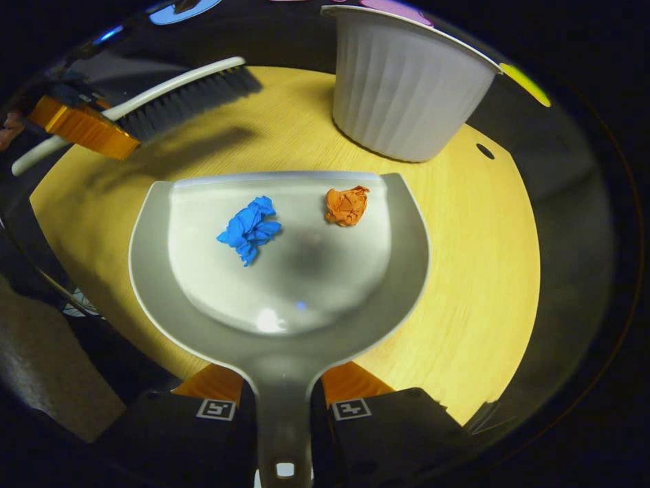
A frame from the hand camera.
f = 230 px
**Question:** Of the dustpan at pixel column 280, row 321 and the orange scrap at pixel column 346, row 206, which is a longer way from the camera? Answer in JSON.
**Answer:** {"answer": "orange scrap"}

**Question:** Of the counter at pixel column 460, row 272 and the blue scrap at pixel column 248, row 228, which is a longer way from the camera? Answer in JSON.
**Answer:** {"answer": "counter"}

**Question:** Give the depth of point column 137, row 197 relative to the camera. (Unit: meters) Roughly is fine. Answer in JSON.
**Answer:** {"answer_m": 0.20}

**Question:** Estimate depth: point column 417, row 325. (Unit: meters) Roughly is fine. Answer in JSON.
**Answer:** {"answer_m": 0.18}

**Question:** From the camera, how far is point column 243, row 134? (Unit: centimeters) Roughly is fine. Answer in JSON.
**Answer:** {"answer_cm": 25}

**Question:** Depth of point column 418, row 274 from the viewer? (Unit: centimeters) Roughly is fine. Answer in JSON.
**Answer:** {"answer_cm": 14}

